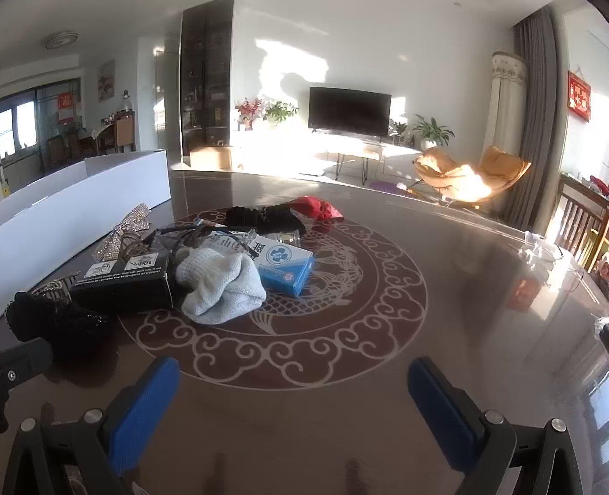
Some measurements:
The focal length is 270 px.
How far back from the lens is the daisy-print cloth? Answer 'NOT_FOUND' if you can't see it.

NOT_FOUND

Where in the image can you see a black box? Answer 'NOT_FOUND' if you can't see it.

(123, 281)

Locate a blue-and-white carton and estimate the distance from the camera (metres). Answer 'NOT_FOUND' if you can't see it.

(286, 263), 0.24 meters

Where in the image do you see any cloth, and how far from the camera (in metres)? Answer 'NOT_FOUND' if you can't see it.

(221, 286), 0.19 meters

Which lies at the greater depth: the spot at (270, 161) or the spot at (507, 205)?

the spot at (270, 161)

